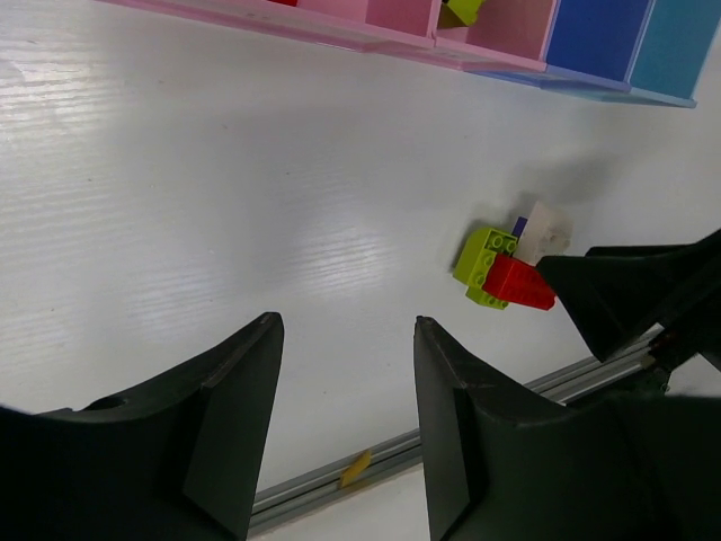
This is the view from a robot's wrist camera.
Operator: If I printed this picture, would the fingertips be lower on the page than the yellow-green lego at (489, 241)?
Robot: yes
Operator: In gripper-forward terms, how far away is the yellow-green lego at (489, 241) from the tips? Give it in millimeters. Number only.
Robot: 150
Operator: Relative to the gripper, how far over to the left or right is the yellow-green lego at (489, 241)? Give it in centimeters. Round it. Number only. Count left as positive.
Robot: -10
